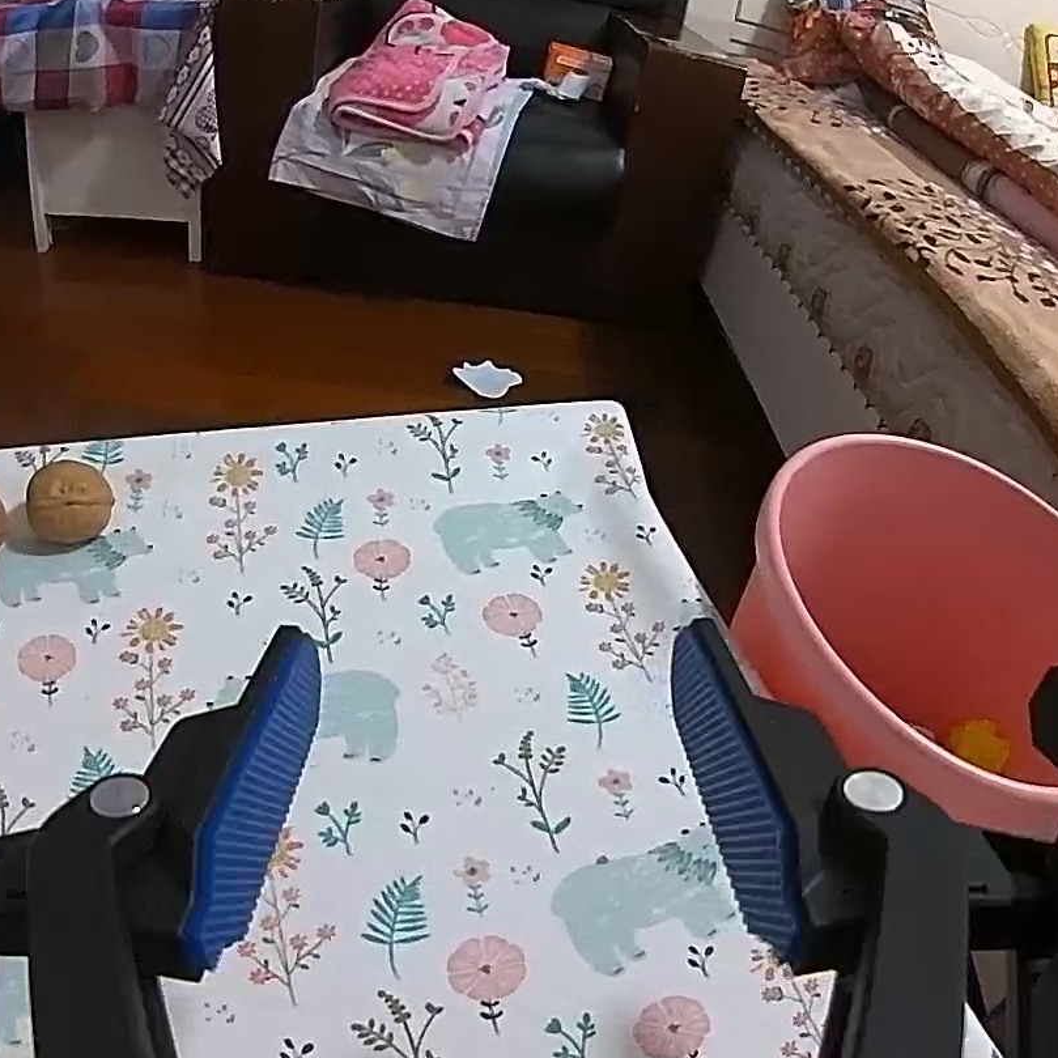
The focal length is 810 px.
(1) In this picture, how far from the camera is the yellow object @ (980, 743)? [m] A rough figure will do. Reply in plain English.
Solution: Somewhere near 0.38 metres.
